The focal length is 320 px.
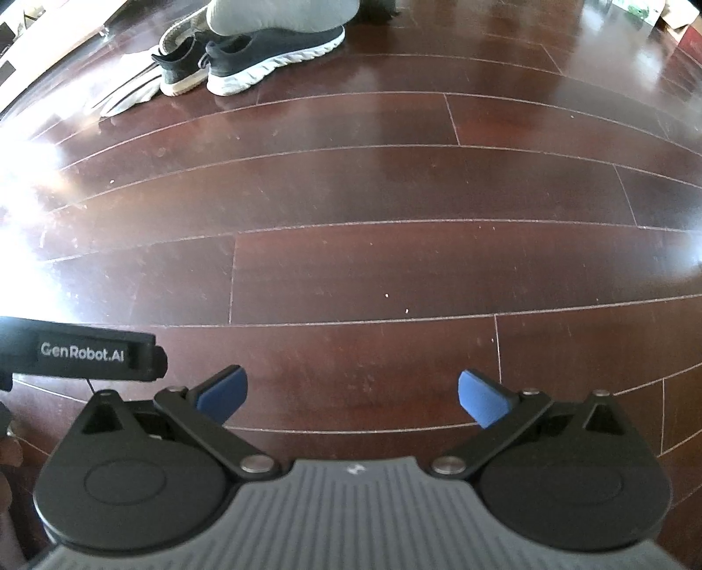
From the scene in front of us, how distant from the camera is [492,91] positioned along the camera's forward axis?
1.346ft

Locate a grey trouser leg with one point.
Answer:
(281, 16)

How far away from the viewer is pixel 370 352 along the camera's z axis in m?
0.313

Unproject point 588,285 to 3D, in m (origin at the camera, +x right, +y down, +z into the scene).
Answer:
(0.291, -0.017, 0.314)

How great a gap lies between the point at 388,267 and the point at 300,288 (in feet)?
0.311

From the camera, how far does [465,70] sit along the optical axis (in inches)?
16.79

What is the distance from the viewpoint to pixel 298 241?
358 mm

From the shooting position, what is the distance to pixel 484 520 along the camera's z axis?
4.1 cm

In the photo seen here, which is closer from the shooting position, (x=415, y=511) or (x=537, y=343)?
(x=415, y=511)

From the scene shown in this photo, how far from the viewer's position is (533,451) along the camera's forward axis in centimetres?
5.6

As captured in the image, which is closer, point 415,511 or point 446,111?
point 415,511

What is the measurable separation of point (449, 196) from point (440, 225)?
0.143ft

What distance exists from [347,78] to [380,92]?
0.215 ft

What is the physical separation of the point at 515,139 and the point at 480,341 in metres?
0.299

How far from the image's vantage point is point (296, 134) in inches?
15.95

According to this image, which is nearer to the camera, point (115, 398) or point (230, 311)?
point (115, 398)

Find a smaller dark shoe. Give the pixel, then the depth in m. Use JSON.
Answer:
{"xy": [180, 70], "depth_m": 0.419}

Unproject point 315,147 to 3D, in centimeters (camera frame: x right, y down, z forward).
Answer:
(-3.9, -19.8, 39.6)

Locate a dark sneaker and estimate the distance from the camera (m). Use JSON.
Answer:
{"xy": [272, 52], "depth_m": 0.416}

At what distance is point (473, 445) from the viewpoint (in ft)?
0.208

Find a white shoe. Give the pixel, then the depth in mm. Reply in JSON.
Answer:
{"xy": [127, 99], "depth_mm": 458}
